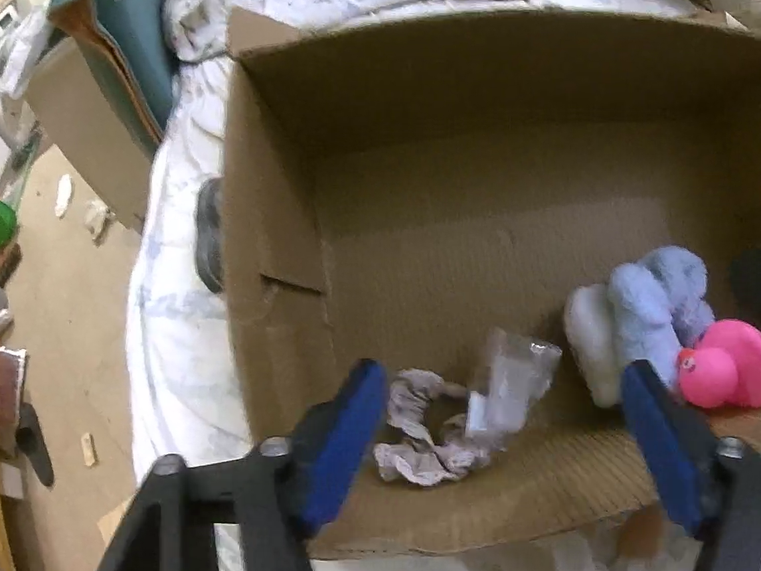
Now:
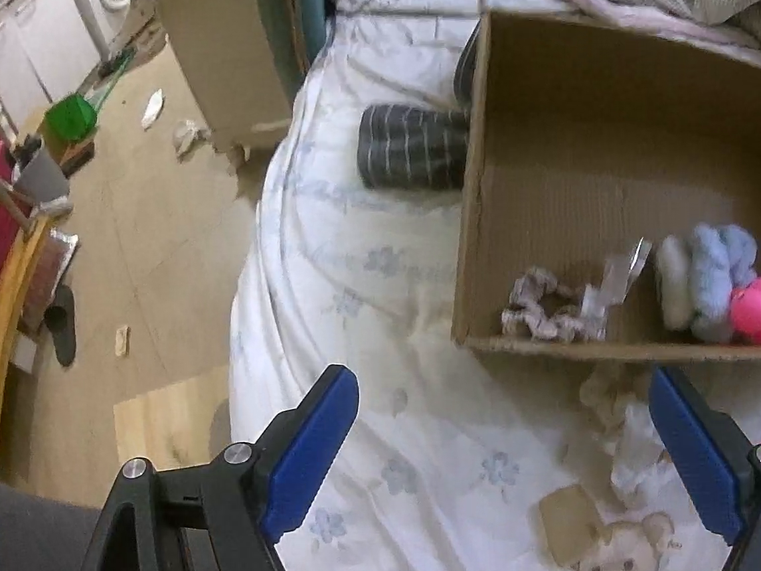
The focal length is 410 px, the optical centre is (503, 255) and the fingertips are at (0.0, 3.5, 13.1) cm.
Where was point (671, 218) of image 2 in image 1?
[582, 252]
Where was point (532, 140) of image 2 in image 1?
[375, 193]
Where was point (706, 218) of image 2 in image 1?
[629, 244]
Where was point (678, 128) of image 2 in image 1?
[572, 123]
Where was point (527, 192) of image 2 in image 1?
[379, 267]
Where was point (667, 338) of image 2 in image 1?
[600, 416]
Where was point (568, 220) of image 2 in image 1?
[439, 294]
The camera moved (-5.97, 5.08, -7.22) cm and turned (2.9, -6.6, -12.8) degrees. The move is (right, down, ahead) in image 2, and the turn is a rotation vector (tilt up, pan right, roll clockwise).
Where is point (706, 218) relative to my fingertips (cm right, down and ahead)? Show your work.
Match in image 1: (629, 244)
Lens distortion: large, but it has little effect on this depth
With the camera's turn undone = (629, 244) rotated by (-2.9, 6.6, 12.8) degrees = (680, 299)
Disparity in y = 299 - 218 = 81 px
Pixels from centre = 299 - 255 = 44 px
Depth = (focal length × move down - pixels from centre × move ahead) / disparity = (410 × 5.08 - 44 × (-7.22)) / 81 = (2082.8 - (-317.68)) / 81 = 2400.48 / 81 = 29.6 cm
Right of the camera ≈ 16.2 cm
Down from the camera ≈ -2.9 cm
From the fingertips = (right, down, depth) - fingertips = (16.2, -2.9, 29.6) - (0.0, 3.5, 13.1) = (16.2, -6.4, 16.5) cm
Between the fingers? no
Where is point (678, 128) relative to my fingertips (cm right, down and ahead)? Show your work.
Match in image 1: (572, 123)
Lens distortion: too large to triangulate
Depth ≈ 30.8 cm
Right of the camera ≈ 14.6 cm
Down from the camera ≈ -10.6 cm
From the fingertips = (right, down, depth) - fingertips = (14.6, -10.6, 30.8) - (0.0, 3.5, 13.1) = (14.6, -14.1, 17.7) cm
Between the fingers? no
